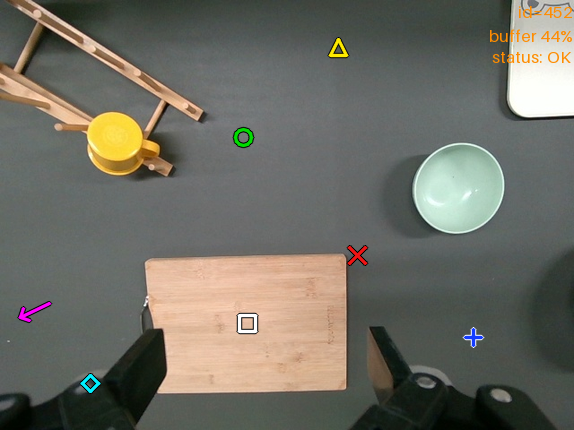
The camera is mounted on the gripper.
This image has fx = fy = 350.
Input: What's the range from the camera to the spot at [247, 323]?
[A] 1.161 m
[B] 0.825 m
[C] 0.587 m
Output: [C]
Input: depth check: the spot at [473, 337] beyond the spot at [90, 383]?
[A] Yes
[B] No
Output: [A]
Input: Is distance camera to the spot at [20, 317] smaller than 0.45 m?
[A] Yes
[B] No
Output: [B]
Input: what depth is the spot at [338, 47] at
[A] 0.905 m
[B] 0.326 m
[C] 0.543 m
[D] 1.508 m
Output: [C]
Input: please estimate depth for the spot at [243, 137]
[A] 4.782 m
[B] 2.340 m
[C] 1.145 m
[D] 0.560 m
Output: [D]
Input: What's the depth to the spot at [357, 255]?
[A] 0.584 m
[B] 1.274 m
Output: [A]
